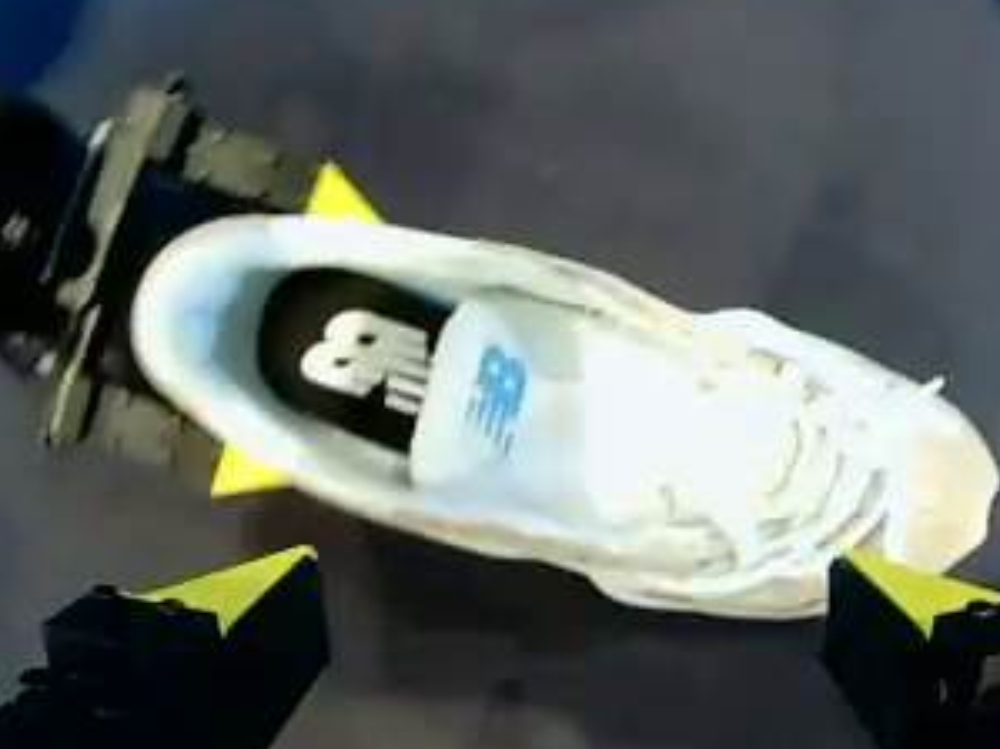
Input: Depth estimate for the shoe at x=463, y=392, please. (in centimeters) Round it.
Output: 17 cm.
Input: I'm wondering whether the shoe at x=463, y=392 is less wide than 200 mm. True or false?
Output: True.
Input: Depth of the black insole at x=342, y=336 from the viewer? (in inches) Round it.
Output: 9 in.
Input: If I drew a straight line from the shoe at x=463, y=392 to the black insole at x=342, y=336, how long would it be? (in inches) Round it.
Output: 3 in.
